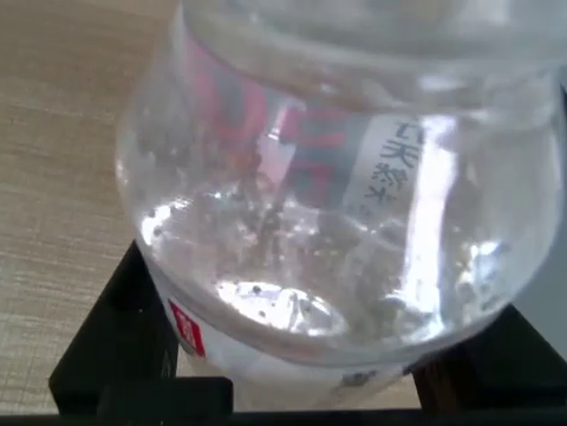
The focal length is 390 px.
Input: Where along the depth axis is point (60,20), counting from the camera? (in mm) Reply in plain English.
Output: The depth of point (60,20) is 241 millimetres.
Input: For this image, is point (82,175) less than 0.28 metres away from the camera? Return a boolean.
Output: True
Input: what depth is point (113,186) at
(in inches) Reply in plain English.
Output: The estimated depth of point (113,186) from the camera is 7.9 inches.
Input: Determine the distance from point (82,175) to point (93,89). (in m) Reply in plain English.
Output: Measured point to point, point (82,175) and point (93,89) are 0.064 metres apart.
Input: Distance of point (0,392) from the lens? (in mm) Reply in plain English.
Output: Point (0,392) is at a depth of 143 millimetres.
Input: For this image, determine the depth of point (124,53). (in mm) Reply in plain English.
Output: The z-distance from the camera to point (124,53) is 247 millimetres.
